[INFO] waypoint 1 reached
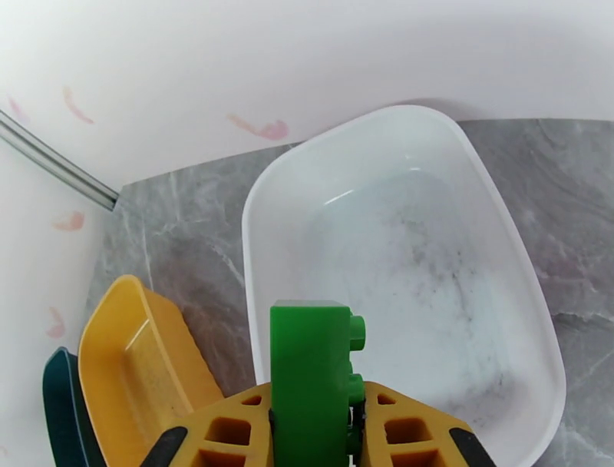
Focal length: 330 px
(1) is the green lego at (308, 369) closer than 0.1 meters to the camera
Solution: yes
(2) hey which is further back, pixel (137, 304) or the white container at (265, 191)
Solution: pixel (137, 304)
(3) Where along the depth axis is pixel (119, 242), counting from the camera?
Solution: about 0.436 meters
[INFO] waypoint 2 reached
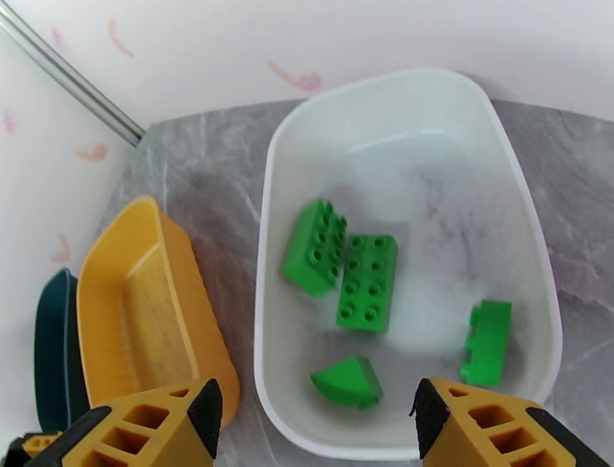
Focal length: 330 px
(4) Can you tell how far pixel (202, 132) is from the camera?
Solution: about 0.412 meters
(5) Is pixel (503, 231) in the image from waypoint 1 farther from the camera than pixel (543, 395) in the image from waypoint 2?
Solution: yes
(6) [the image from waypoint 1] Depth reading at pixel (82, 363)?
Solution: about 0.273 meters
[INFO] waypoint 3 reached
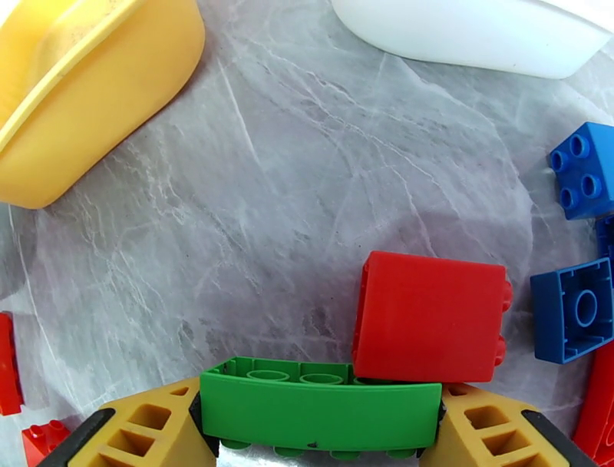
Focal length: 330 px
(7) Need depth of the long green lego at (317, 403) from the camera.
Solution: about 0.070 meters
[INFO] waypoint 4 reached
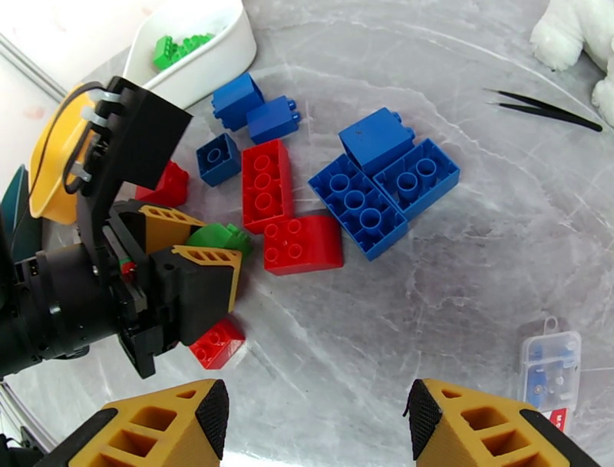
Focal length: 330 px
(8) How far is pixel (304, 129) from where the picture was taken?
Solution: about 0.257 meters
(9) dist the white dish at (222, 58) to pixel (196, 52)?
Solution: about 0.031 meters
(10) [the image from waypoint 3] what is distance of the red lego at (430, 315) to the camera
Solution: about 0.075 meters
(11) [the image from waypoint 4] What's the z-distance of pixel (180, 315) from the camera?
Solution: about 0.167 meters
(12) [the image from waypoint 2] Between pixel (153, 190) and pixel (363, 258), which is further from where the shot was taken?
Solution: pixel (153, 190)
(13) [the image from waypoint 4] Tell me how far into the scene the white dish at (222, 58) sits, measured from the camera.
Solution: about 0.271 meters
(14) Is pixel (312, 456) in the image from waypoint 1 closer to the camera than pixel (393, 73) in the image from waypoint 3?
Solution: yes
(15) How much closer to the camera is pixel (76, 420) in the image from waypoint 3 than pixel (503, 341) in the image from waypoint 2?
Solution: 0.041 meters
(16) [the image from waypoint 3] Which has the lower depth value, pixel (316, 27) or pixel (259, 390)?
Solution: pixel (259, 390)
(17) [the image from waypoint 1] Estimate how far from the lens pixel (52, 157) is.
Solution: about 0.408 meters
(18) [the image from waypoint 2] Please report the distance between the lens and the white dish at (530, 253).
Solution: about 0.143 meters
